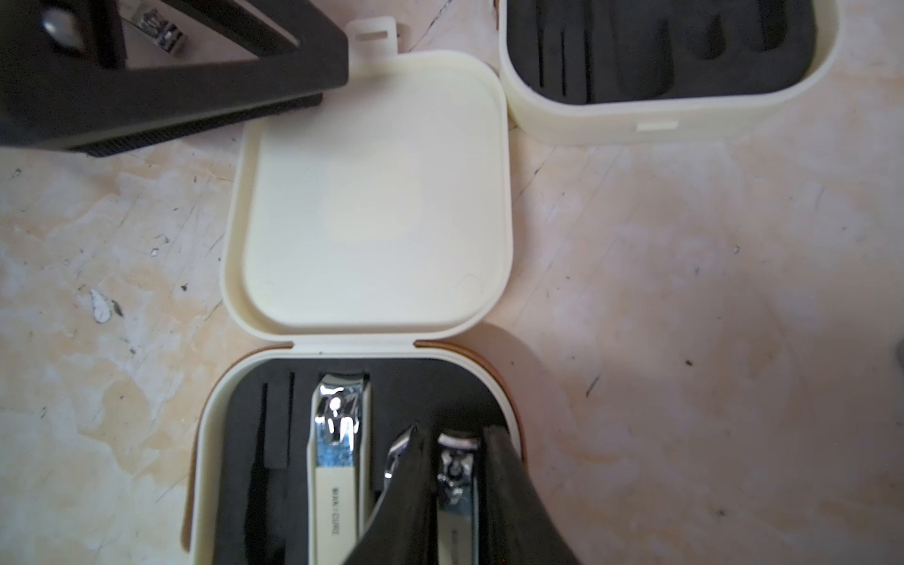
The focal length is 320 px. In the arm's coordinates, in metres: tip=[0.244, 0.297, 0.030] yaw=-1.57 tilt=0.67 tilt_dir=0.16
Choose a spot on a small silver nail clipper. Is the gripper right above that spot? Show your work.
Small silver nail clipper: pixel (457, 484)
Where the gripper would land: (454, 459)
Offset right in the image ≈ 0.001 m
Offset up in the image ≈ -0.006 m
Image right, in the arm's axes = (cos(yaw), sin(yaw)) = (cos(-1.57), sin(-1.57)) = (0.001, -1.000)
Image up, in the arm's axes = (-sin(yaw), cos(yaw)) = (1.000, 0.001)
Move = offset right · image right + offset up · image up = 0.001 · (0.001, -1.000) + (-0.006) · (1.000, 0.001) = (-0.006, -0.001) m
Goal = tip + move = (0.244, 0.297) + (-0.006, -0.001) = (0.238, 0.296) m
Distance to move = √((-0.006)² + (-0.001)²) = 0.006 m
Lined up (within 0.02 m)? 0.006 < 0.02, so yes
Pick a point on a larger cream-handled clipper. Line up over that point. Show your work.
Larger cream-handled clipper: pixel (338, 456)
Where the gripper would land: (454, 459)
Offset right in the image ≈ -0.040 m
Offset up in the image ≈ -0.002 m
Image right, in the arm's axes = (cos(yaw), sin(yaw)) = (cos(-1.57), sin(-1.57)) = (0.001, -1.000)
Image up, in the arm's axes = (-sin(yaw), cos(yaw)) = (1.000, 0.001)
Move = offset right · image right + offset up · image up = -0.040 · (0.001, -1.000) + (-0.002) · (1.000, 0.001) = (-0.002, 0.040) m
Goal = tip + move = (0.244, 0.297) + (-0.002, 0.040) = (0.242, 0.337) m
Distance to move = √((-0.002)² + 0.040²) = 0.040 m
Lined up before moving (within 0.02 m)? 0.040 ≥ 0.02, so no
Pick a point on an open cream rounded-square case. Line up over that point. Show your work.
Open cream rounded-square case: pixel (203, 439)
Where the gripper would land: (454, 459)
Offset right in the image ≈ -0.095 m
Offset up in the image ≈ -0.001 m
Image right, in the arm's axes = (cos(yaw), sin(yaw)) = (cos(-1.57), sin(-1.57)) = (0.001, -1.000)
Image up, in the arm's axes = (-sin(yaw), cos(yaw)) = (1.000, 0.001)
Move = offset right · image right + offset up · image up = -0.095 · (0.001, -1.000) + (-0.001) · (1.000, 0.001) = (-0.001, 0.095) m
Goal = tip + move = (0.244, 0.297) + (-0.001, 0.095) = (0.243, 0.392) m
Distance to move = √((-0.001)² + 0.095²) = 0.095 m
Lined up before moving (within 0.02 m)? 0.095 ≥ 0.02, so no
